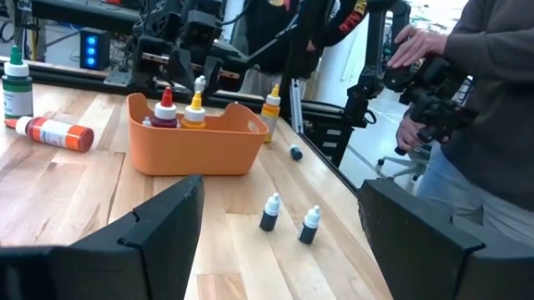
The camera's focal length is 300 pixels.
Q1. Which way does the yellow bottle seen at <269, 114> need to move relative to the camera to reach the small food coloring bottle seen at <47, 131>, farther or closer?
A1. closer

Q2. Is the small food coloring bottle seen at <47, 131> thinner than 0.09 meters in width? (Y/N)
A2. Y

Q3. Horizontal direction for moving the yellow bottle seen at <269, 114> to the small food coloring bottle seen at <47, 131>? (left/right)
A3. left

